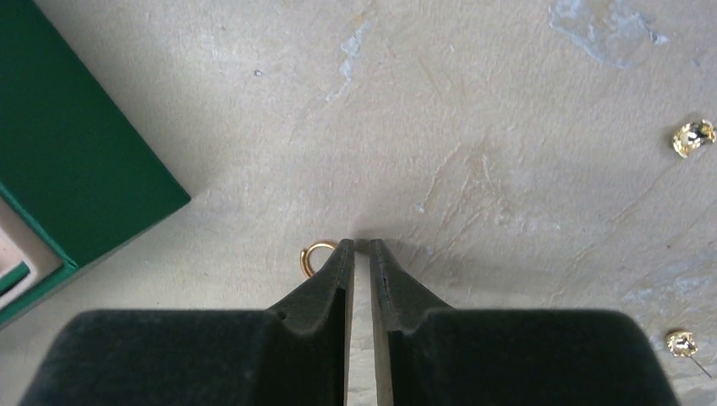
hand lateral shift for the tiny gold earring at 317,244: left 1.9 cm
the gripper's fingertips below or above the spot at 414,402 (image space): above
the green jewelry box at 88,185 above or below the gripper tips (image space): above
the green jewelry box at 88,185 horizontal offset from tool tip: left 9.0 cm
